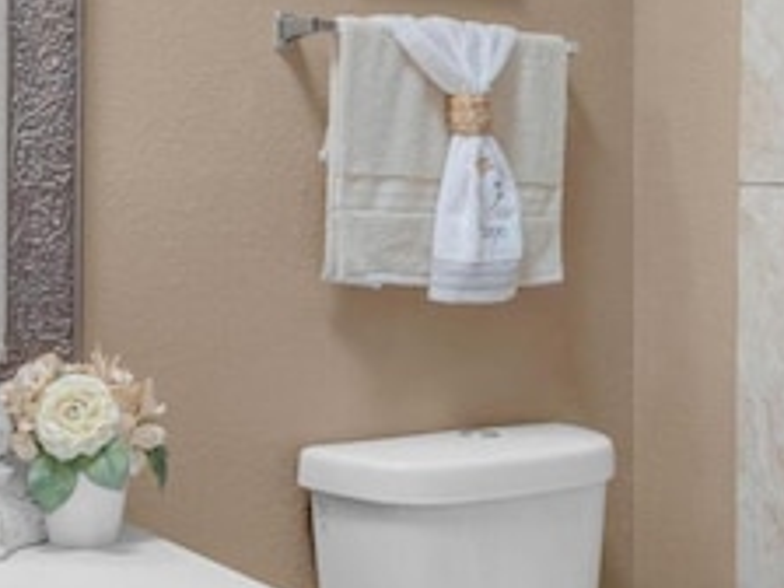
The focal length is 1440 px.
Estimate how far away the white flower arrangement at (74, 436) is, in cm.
148.7
